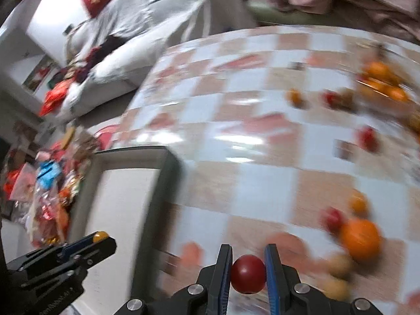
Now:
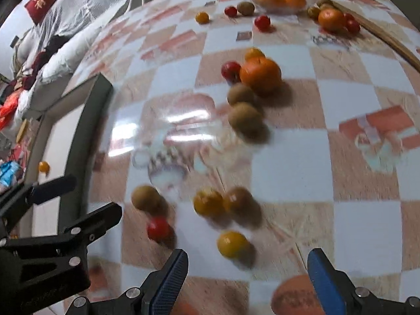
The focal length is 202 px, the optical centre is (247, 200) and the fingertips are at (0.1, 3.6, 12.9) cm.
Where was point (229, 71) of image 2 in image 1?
[331, 226]
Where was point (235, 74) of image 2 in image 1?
[336, 230]
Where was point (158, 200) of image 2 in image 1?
out of view
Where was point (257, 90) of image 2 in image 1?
[356, 260]
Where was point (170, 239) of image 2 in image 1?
out of view
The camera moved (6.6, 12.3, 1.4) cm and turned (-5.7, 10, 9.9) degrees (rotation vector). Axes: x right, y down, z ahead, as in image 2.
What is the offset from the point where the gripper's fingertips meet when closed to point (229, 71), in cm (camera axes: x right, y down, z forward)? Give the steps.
Match in image 1: (331, 226)
Lens distortion: too large to triangulate
Depth ≈ 17.1 cm
Right of the camera ≈ -1.8 cm
Down from the camera ≈ -12.8 cm
Offset = (right, down, depth) - fingertips = (-1.8, -12.8, 17.1) - (0.1, 3.6, 12.9) = (-1.9, -16.4, 4.2) cm
Between the fingers? no
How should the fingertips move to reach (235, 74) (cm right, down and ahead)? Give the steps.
Match in image 1: (336, 230)
Lens distortion: too large to triangulate
Depth ≈ 17.3 cm
Right of the camera ≈ -1.1 cm
Down from the camera ≈ -12.5 cm
Offset = (right, down, depth) - fingertips = (-1.1, -12.5, 17.3) - (0.1, 3.6, 12.9) = (-1.2, -16.1, 4.4) cm
Between the fingers? no
